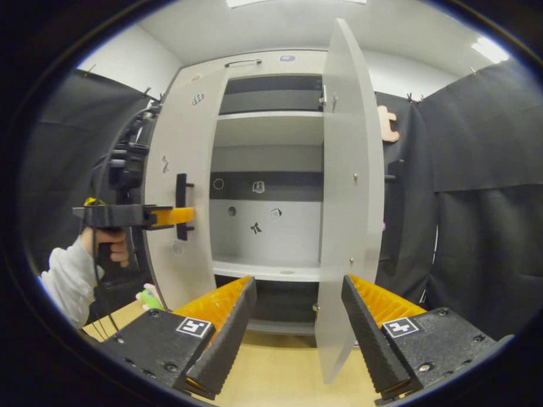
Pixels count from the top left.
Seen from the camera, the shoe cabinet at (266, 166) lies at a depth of 26.7 inches.
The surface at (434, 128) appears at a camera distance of 27.6 inches.
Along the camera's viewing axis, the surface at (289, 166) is 26.0 inches out.
